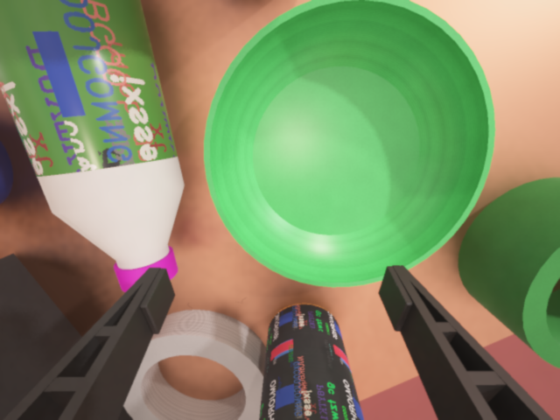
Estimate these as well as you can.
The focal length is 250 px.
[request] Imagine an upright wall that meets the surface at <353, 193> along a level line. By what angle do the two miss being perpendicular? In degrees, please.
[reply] 0°
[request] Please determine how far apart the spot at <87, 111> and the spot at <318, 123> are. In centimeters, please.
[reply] 11 cm
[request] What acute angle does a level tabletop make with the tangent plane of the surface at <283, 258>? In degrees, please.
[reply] 67°
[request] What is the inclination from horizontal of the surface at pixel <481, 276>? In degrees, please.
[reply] 90°
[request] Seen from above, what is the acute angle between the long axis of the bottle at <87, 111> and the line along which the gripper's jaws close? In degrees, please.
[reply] 83°
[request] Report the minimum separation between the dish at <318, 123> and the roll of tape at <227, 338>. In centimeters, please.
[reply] 7 cm
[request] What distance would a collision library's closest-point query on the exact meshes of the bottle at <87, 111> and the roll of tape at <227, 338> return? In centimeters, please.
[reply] 5 cm
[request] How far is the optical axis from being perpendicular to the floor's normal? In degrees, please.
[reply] 73°
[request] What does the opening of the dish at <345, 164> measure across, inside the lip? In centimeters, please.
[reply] 13 cm
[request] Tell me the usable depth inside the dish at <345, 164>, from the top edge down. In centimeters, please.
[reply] 3 cm
